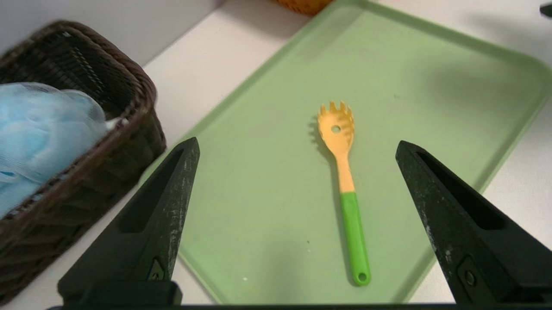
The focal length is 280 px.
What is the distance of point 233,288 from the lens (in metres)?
0.24

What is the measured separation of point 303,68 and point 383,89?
9.8 centimetres

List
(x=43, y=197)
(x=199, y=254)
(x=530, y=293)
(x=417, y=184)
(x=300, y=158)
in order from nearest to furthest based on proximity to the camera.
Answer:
1. (x=530, y=293)
2. (x=417, y=184)
3. (x=43, y=197)
4. (x=199, y=254)
5. (x=300, y=158)

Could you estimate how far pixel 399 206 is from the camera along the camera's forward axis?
246 mm

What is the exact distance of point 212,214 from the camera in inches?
10.88

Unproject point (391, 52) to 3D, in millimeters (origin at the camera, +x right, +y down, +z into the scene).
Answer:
(139, -125, 330)

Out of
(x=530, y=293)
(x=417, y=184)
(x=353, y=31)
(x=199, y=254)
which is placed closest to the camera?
(x=530, y=293)

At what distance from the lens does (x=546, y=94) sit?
268 millimetres

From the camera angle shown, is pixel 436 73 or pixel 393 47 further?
pixel 393 47

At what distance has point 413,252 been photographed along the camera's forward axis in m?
0.23

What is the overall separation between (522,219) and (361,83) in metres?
0.20

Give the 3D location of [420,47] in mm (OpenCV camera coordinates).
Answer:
(172, -130, 326)

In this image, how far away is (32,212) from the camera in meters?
0.20

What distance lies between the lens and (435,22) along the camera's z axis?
0.34m

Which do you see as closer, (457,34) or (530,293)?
(530,293)

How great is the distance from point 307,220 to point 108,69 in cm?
25.4

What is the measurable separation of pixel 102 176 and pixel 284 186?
0.17 m

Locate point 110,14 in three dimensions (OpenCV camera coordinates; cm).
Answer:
(-20.6, -17.7, 34.3)

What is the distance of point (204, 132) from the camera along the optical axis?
0.33 metres

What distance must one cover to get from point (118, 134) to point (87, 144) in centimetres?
6.6

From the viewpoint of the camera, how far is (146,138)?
26.7 cm

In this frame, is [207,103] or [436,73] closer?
[436,73]

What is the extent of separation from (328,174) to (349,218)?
51 mm
